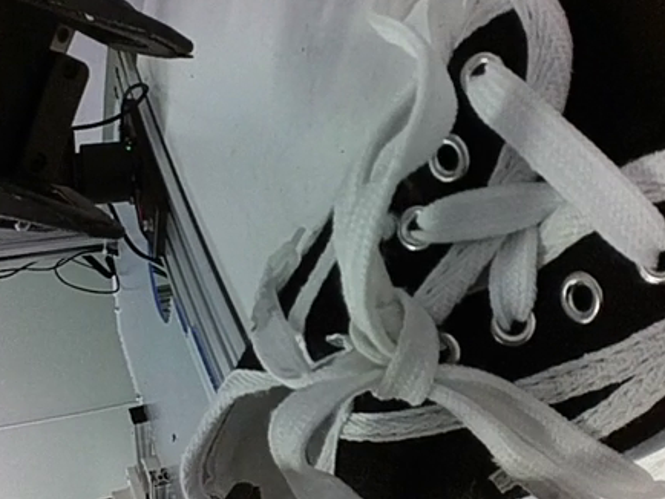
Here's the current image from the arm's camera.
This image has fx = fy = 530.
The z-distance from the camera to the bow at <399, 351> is 3.3 in.
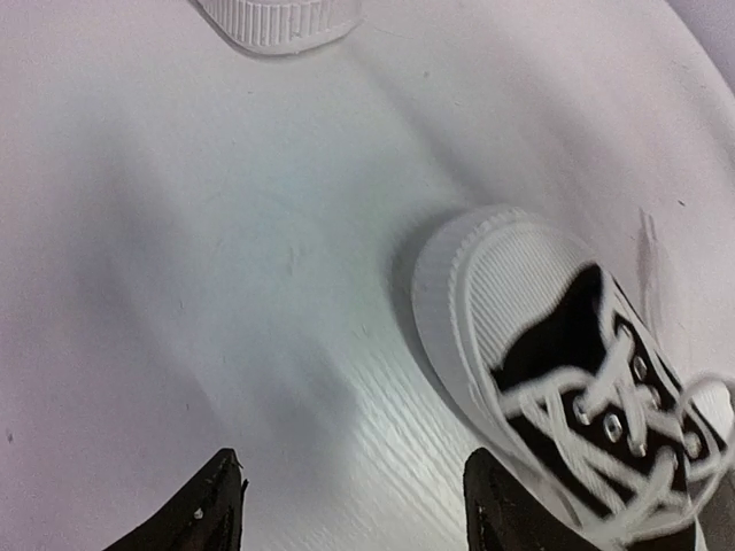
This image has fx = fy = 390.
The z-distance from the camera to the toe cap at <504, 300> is 5.1 in.
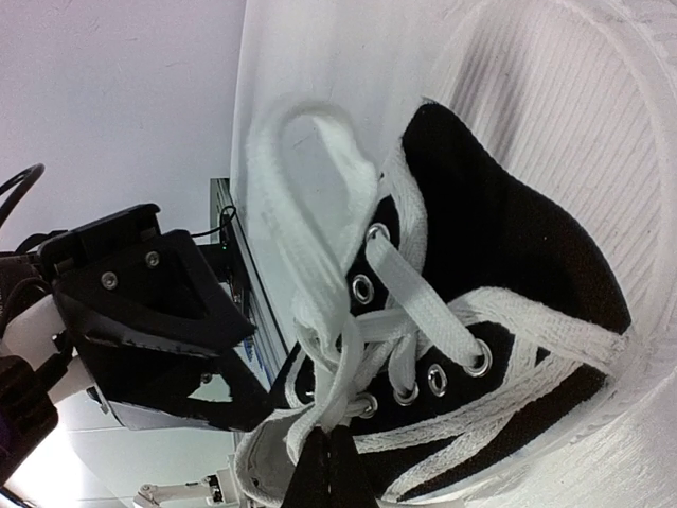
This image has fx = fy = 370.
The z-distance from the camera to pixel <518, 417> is 2.6 in.
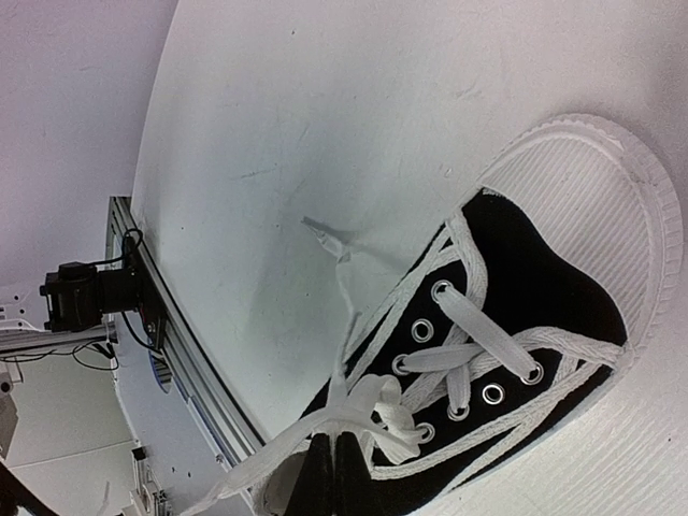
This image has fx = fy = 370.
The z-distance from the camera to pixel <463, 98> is 6.4 in.
